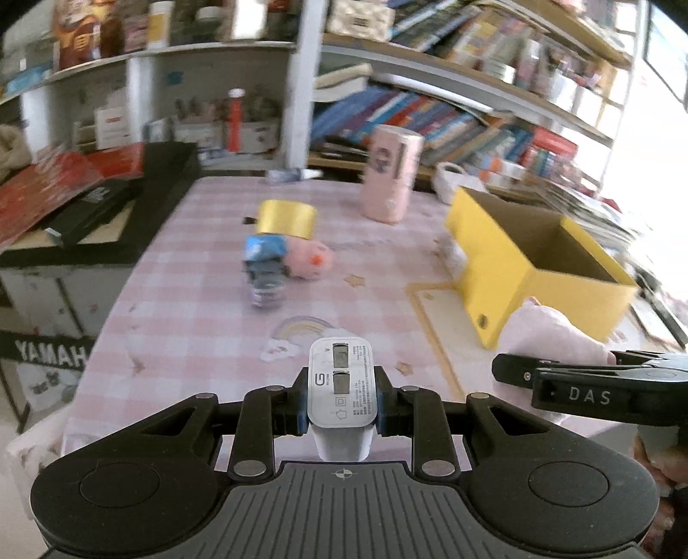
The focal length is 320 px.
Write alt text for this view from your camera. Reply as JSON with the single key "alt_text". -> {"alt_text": "A black gripper holds a small white device above a pink checked table, with an open yellow box to the right and crowded bookshelves behind."}
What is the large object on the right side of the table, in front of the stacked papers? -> It is an open yellow box.
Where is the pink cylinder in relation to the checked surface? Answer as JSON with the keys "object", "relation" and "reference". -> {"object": "pink cylinder", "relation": "on", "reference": "checked surface"}
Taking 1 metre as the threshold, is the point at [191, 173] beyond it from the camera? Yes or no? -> no
